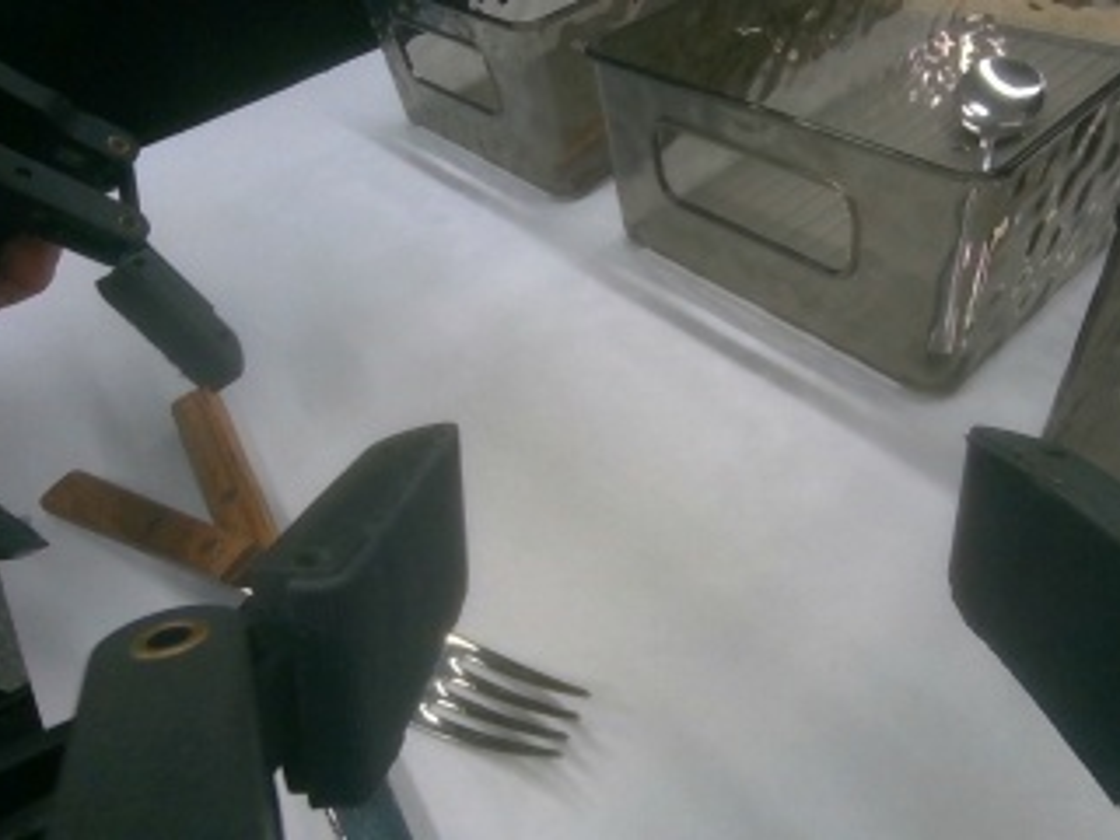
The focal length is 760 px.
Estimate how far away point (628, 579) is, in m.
0.205
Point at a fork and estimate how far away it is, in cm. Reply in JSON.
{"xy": [495, 708], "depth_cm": 18.4}
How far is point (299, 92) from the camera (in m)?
0.467
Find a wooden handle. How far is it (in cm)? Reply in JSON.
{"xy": [85, 498], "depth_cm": 23.9}
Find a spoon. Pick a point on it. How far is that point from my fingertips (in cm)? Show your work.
Where the fingertips would meet: at (699, 464), depth: about 11.2 cm
Spoon: at (1002, 85), depth: about 31.4 cm
Ahead = object depth - fingertip depth = 31.4 - 11.2 = 20.2 cm
Right of the fingertips: about 14.2 cm
Down from the fingertips: about -14.6 cm
Distance = sqrt(ahead^2 + right^2 + down^2) = sqrt(20.2^2 + 14.2^2 + (-14.6)^2) = 28.7 cm
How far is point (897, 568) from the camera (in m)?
0.197
